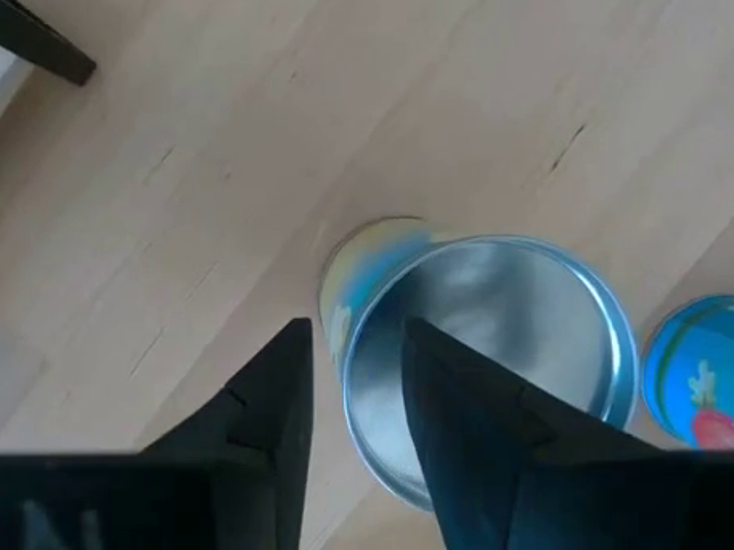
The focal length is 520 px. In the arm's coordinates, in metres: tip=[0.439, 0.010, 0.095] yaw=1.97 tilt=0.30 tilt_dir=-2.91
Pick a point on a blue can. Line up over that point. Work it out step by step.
Blue can: pixel (729, 378)
Spot straight below the gripper: (347, 337)
Offset right in the image ≈ 0.143 m
Offset up in the image ≈ -0.028 m
Image right, in the arm's axes = (cos(yaw), sin(yaw)) = (cos(1.97), sin(1.97)) = (-0.389, 0.921)
Image up, in the arm's axes = (-sin(yaw), cos(yaw)) = (-0.921, -0.389)
Move = offset right * image right + offset up * image up = 0.143 * (-0.389, 0.921) + (-0.028) * (-0.921, -0.389) = (-0.030, 0.143) m
Target = tip + move = (0.439, 0.010) + (-0.030, 0.143) = (0.409, 0.153) m
Length of the move = sqrt((-0.030)^2 + 0.143^2) = 0.146 m
Lined up before moving (within 0.02 m)? 0.146 >= 0.02, so no
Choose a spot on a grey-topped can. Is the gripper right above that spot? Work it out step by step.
Grey-topped can: pixel (501, 290)
Spot straight below the gripper: (347, 337)
Offset right in the image ≈ 0.039 m
Offset up in the image ≈ 0.010 m
Image right, in the arm's axes = (cos(yaw), sin(yaw)) = (cos(1.97), sin(1.97)) = (-0.389, 0.921)
Image up, in the arm's axes = (-sin(yaw), cos(yaw)) = (-0.921, -0.389)
Move = offset right * image right + offset up * image up = 0.039 * (-0.389, 0.921) + 0.010 * (-0.921, -0.389) = (-0.024, 0.032) m
Target = tip + move = (0.439, 0.010) + (-0.024, 0.032) = (0.415, 0.042) m
Length of the move = sqrt((-0.024)^2 + 0.032^2) = 0.040 m
Lined up (within 0.02 m)? 0.040 >= 0.02, so no
